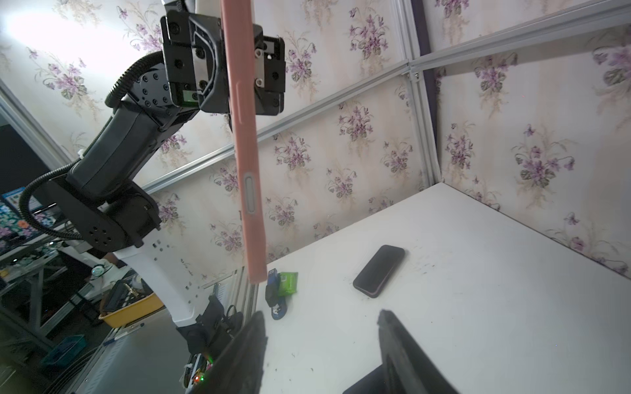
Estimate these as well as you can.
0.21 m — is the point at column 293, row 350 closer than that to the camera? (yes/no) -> No
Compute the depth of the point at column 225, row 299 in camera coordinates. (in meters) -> Roughly 0.714 m
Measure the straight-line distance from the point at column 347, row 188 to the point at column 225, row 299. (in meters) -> Roughly 0.539 m
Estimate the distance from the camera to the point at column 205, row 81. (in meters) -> Roughly 0.216 m
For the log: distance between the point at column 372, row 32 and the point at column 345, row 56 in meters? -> Roughly 0.099 m
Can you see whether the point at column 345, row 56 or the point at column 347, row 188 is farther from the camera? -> The point at column 347, row 188
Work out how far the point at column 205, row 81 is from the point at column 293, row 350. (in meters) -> Roughly 0.500 m
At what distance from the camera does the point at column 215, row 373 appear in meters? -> Roughly 0.062 m
